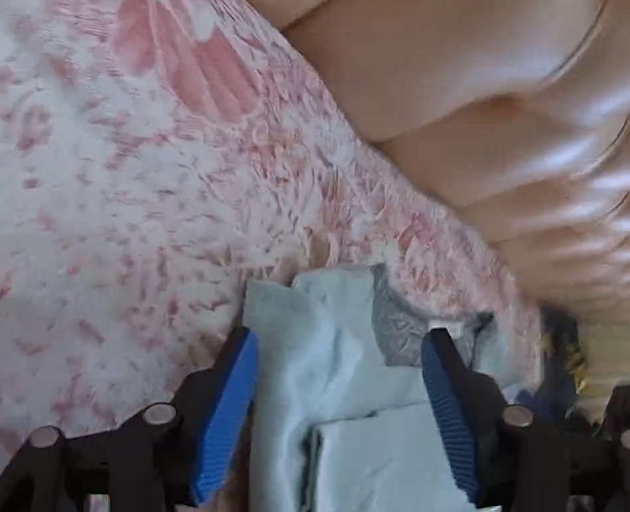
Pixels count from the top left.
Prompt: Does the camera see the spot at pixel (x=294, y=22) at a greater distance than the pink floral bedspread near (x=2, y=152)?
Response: yep

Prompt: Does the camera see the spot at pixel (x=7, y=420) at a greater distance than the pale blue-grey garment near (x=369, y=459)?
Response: nope

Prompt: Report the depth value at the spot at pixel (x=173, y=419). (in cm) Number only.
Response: 7.9

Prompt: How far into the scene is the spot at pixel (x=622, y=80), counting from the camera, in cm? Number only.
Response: 22.5

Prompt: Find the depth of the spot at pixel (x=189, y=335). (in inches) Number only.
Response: 5.0

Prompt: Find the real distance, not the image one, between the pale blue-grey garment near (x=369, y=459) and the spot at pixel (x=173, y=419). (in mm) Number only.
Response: 132

